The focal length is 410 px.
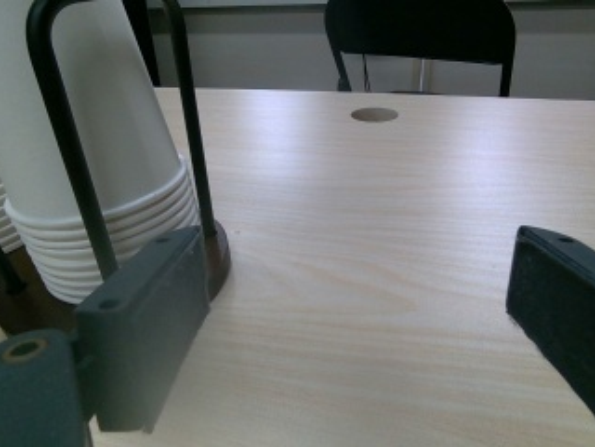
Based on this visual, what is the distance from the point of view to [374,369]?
155 millimetres

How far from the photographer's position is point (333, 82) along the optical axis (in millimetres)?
1496

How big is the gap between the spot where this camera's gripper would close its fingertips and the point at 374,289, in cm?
8.8

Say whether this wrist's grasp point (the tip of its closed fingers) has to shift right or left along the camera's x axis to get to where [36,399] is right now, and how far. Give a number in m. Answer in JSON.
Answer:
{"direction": "left", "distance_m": 0.048}

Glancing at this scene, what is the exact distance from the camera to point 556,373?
0.478ft

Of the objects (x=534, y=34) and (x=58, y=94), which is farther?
(x=534, y=34)

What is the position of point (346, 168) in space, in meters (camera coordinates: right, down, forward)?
(0.038, -0.042, 0.310)

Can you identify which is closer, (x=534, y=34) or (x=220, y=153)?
(x=220, y=153)

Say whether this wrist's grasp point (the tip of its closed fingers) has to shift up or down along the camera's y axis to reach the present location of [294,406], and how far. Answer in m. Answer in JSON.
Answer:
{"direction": "down", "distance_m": 0.059}

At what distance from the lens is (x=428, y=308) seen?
18.0 centimetres

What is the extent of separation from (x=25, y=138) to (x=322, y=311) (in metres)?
0.132

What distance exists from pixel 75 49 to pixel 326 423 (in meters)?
0.152

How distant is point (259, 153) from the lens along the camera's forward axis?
13.55 inches

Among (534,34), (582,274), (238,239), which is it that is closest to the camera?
(582,274)

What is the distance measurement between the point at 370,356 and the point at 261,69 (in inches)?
60.86

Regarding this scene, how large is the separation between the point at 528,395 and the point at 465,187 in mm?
162

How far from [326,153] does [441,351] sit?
210 millimetres

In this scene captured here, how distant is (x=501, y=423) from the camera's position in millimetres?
132

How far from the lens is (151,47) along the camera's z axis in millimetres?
1525

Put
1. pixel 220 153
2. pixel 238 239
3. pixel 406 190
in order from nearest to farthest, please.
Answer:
1. pixel 238 239
2. pixel 406 190
3. pixel 220 153

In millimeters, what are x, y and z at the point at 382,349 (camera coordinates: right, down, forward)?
(35, 51, 163)

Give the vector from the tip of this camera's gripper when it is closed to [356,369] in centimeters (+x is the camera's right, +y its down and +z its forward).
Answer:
(0.7, 5.0, 4.4)

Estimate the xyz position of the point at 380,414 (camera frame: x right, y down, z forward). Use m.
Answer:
(0.029, 0.067, 0.140)

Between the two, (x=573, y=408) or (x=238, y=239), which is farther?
(x=238, y=239)

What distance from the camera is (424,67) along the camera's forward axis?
55.98 inches

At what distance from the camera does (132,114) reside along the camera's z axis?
0.519 feet

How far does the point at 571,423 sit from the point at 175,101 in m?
0.491
